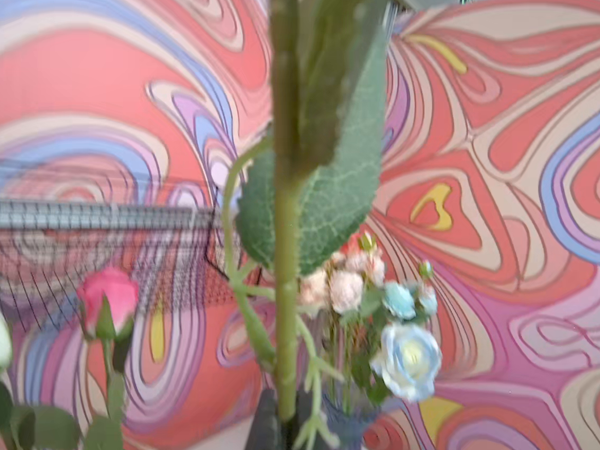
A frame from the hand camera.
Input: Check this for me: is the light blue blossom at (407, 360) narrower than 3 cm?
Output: no
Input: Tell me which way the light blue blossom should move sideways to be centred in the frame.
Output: left
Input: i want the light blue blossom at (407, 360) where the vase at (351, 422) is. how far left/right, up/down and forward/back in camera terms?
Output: left 4.0 cm, down 14.5 cm and forward 13.5 cm
